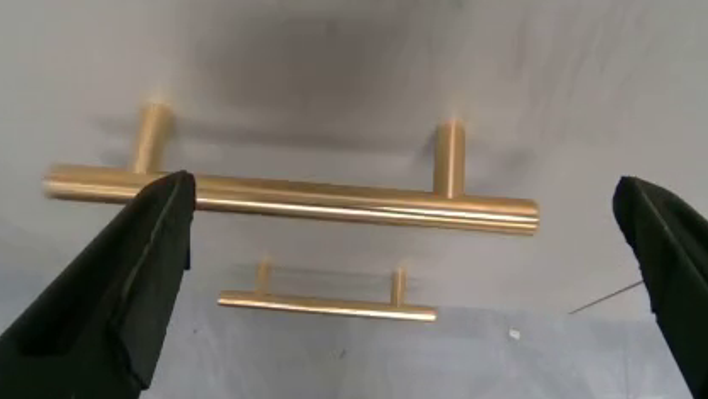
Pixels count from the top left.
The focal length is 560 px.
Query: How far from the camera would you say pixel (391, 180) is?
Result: approx. 9.2 in
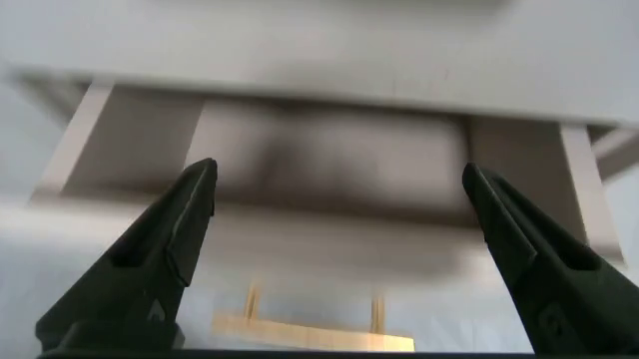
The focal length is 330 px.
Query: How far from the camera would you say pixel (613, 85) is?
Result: approx. 6.2 in
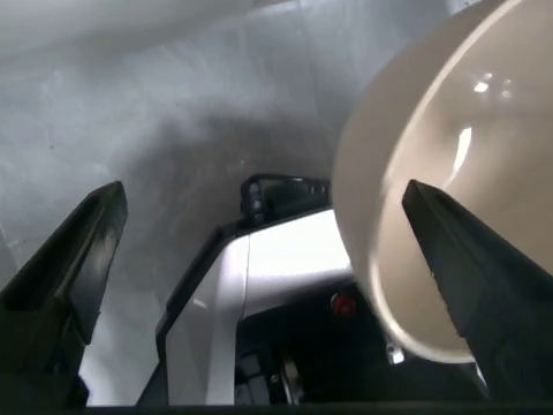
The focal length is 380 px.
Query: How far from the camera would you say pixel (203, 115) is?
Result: approx. 24.4 in
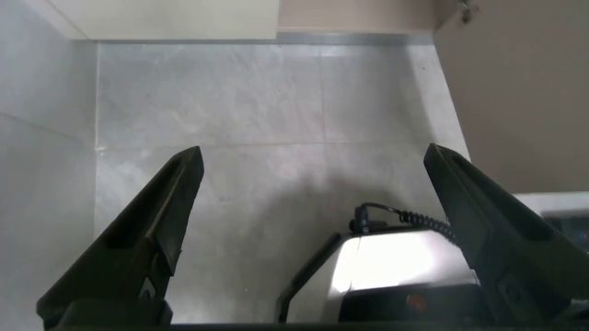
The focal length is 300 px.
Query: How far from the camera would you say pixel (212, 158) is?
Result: approx. 29.8 in
